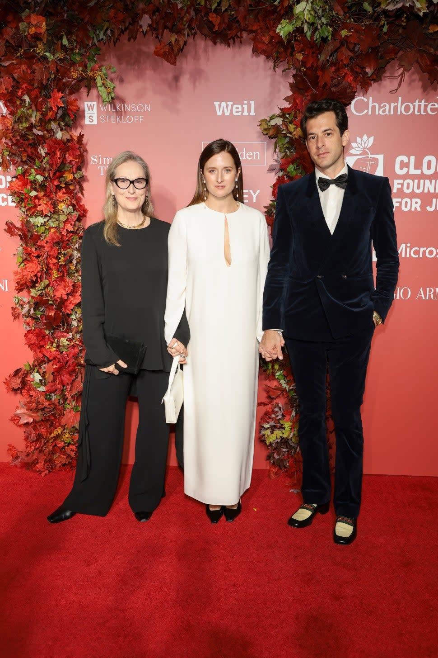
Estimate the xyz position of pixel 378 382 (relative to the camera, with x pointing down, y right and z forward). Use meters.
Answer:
(0.33, 1.00, 3.25)

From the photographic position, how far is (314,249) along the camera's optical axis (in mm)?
2512

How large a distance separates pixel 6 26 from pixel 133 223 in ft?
4.54

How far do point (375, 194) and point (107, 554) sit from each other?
2.15 m

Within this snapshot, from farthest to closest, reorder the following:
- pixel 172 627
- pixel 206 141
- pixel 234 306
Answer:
pixel 206 141 > pixel 234 306 > pixel 172 627

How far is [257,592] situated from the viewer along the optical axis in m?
2.25

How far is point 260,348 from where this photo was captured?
2.67 meters

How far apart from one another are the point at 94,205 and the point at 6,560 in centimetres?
199

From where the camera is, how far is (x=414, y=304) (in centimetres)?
315

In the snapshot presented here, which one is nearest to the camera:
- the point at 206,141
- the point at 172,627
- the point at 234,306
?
the point at 172,627

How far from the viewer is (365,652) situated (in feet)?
6.37

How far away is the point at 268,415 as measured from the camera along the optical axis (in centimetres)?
324

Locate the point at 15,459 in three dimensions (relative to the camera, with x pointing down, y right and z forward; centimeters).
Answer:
(85, -132, 338)

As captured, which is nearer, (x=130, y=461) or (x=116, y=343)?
(x=116, y=343)

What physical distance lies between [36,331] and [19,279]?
332mm

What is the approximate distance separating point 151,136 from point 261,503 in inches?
87.5

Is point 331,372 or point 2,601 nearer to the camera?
point 2,601

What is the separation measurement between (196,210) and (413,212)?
4.42 feet

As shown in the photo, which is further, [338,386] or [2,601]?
[338,386]

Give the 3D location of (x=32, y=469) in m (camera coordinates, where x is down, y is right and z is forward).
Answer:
(0.90, -1.20, 3.36)

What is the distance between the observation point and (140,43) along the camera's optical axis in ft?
9.72

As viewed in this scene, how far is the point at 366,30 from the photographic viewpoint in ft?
8.89

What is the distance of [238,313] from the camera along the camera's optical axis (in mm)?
2594
